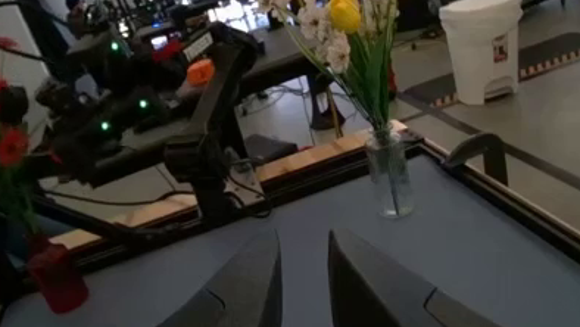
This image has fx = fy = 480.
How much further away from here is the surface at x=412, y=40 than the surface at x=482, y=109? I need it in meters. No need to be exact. 1.8 metres
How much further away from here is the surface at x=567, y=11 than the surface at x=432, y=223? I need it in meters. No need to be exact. 3.7 metres
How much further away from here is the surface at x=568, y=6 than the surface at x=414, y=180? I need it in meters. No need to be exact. 3.7 metres
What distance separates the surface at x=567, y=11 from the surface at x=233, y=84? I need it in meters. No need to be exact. 4.5 metres
